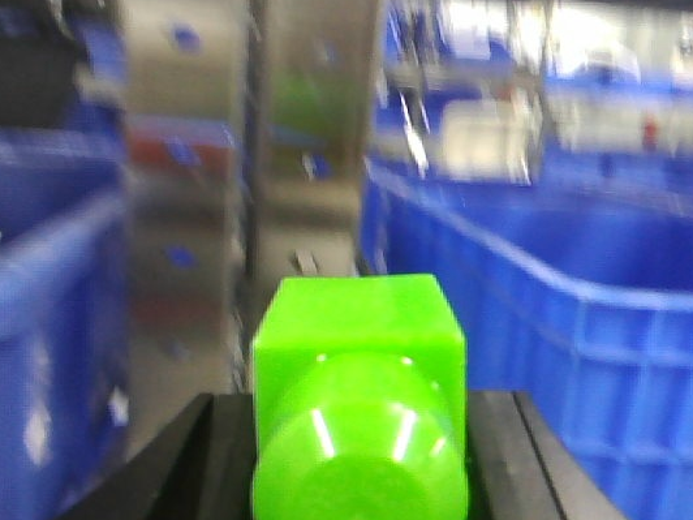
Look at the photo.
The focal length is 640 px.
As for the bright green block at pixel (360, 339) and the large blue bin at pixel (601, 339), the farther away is the large blue bin.
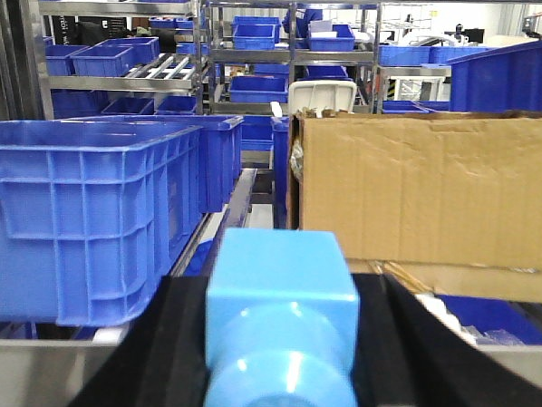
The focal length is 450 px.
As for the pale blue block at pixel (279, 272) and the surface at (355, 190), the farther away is the surface at (355, 190).
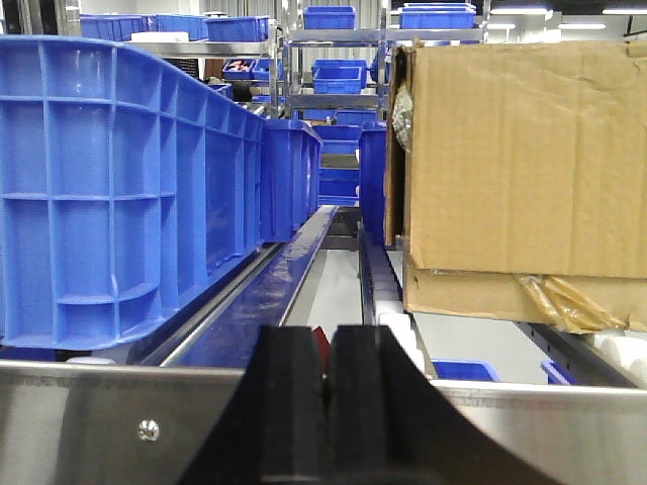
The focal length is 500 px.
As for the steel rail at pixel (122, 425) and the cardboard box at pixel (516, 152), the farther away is the cardboard box.
